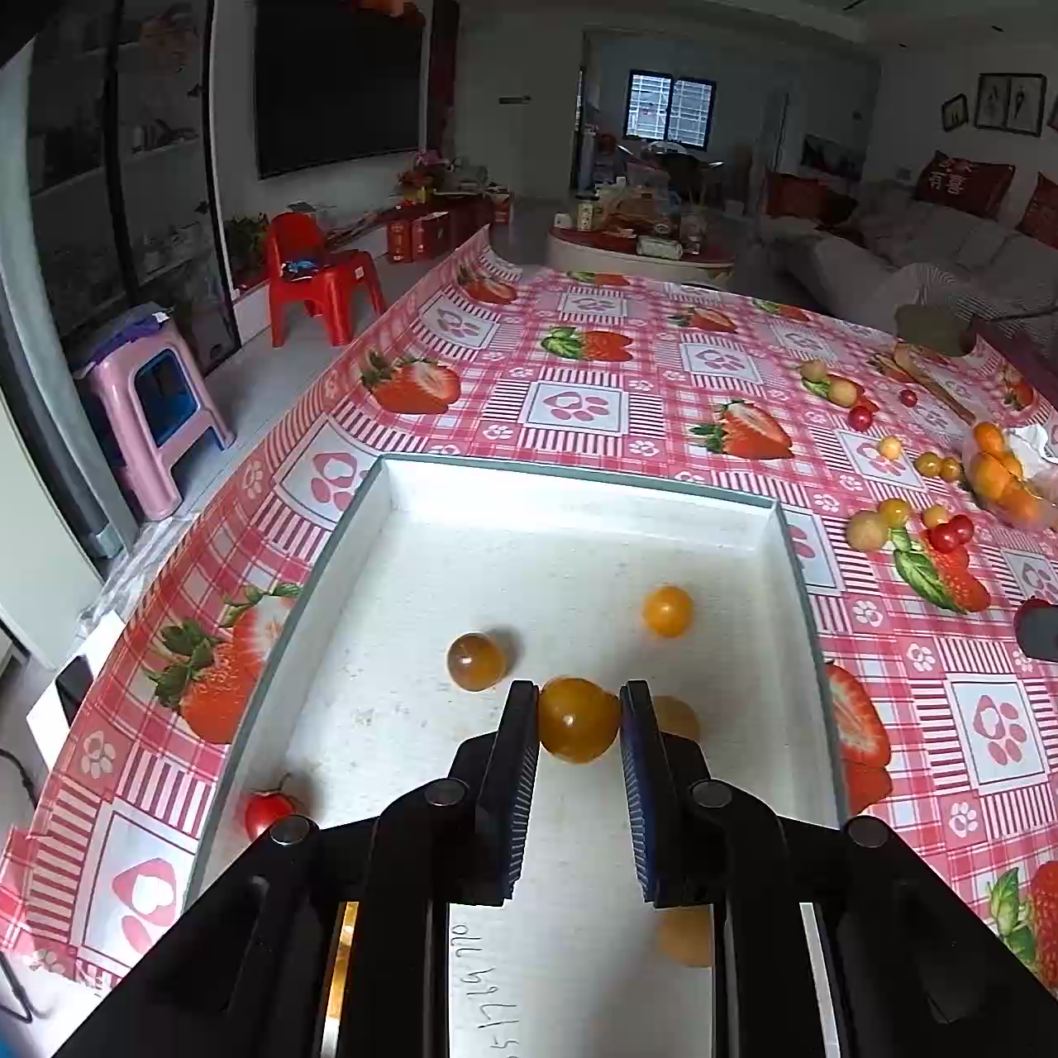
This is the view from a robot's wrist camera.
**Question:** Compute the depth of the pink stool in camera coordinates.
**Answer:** Maybe 90 cm.

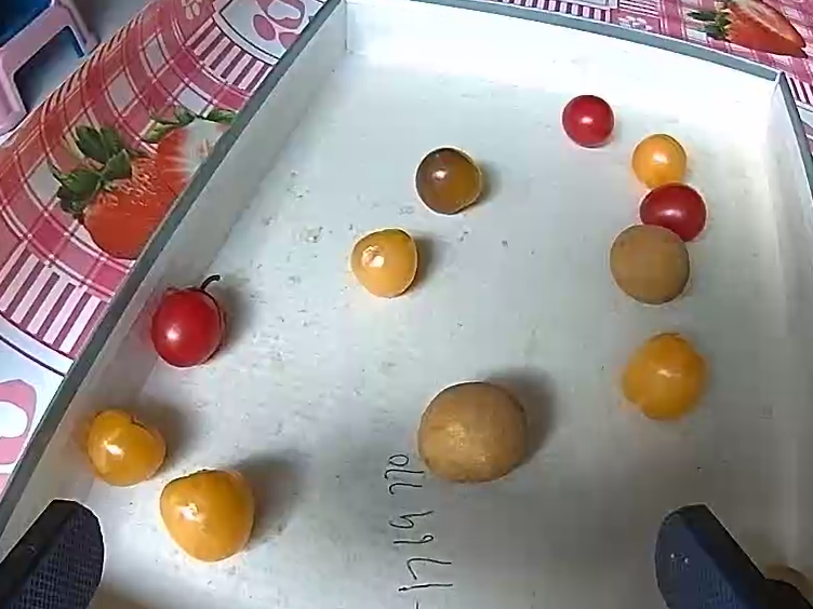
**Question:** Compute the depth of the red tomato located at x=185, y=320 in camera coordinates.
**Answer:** Maybe 19 cm.

